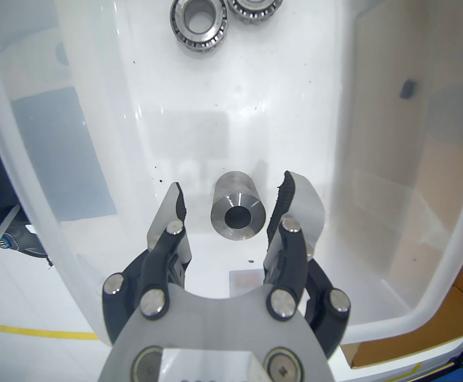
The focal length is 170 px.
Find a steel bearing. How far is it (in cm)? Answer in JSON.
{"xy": [183, 11], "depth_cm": 10.6}
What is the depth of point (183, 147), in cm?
15.0
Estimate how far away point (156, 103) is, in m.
0.138
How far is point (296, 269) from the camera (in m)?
0.067
